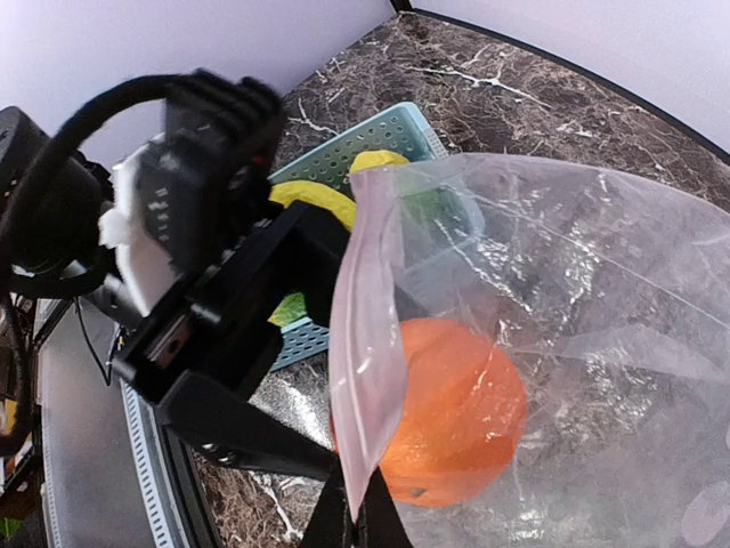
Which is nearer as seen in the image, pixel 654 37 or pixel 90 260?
pixel 90 260

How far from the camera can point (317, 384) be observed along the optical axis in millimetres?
396

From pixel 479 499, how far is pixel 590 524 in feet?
0.319

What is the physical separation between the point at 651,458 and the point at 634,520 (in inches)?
2.02

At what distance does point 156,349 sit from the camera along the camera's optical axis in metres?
0.122

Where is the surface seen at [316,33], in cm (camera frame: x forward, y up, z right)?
(68.8, 48.8, -7.7)

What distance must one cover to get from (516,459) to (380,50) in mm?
672

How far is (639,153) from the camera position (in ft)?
1.091

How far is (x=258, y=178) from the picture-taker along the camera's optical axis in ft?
0.381

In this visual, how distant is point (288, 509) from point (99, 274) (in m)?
0.313

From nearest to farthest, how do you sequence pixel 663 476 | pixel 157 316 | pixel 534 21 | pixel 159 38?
1. pixel 157 316
2. pixel 663 476
3. pixel 534 21
4. pixel 159 38

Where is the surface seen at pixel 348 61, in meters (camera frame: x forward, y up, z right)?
(0.670, 0.406, -0.011)

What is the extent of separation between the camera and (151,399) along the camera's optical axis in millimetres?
120

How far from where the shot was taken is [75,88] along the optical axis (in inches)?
21.43

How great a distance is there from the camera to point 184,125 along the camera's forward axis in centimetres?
7.6

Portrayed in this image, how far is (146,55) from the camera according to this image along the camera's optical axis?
575 mm

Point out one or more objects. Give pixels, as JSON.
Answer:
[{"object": "clear crinkly plastic bag", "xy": [593, 275]}]

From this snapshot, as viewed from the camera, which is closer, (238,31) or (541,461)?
(541,461)
